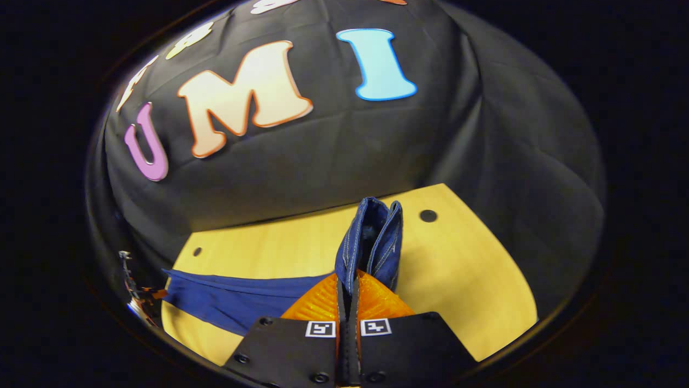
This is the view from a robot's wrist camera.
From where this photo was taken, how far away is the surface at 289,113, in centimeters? 38.2 cm
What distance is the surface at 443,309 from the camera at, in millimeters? 259 mm
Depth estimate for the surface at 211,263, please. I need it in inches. 18.9 in
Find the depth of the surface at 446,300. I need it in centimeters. 27.5 cm
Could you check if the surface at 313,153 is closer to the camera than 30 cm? no
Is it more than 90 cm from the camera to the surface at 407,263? no
